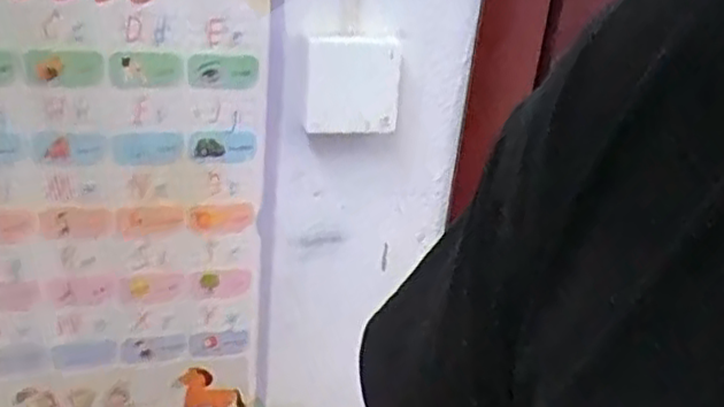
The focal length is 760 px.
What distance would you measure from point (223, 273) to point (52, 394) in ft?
0.68

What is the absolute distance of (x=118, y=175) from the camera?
680mm

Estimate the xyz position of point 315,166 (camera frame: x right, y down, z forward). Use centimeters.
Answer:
(-4.4, -3.6, 72.6)

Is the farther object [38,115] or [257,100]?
[257,100]

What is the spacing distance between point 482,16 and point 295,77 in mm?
182

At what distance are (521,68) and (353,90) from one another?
169 mm

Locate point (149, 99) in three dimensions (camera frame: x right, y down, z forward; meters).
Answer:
(-0.179, -0.088, 0.643)

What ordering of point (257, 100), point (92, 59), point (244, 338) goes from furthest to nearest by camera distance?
point (244, 338) > point (257, 100) > point (92, 59)

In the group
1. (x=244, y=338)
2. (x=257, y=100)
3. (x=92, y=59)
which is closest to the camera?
(x=92, y=59)

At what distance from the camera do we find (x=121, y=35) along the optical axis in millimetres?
650

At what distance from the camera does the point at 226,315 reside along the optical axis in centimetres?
78.4

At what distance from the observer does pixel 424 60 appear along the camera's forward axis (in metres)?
0.71

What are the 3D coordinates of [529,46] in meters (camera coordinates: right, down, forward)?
(0.160, -0.150, 0.731)

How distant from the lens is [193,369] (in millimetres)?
795

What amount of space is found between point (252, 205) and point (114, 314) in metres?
0.17

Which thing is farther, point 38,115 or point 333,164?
point 333,164

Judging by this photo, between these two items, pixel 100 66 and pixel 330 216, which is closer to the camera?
pixel 100 66

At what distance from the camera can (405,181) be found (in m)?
0.77

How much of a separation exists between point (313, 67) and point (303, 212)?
0.14 meters

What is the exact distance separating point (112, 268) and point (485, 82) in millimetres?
397

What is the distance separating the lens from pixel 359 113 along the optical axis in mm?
705

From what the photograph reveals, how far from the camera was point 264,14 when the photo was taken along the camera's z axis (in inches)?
27.06

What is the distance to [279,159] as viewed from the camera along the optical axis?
71.7cm
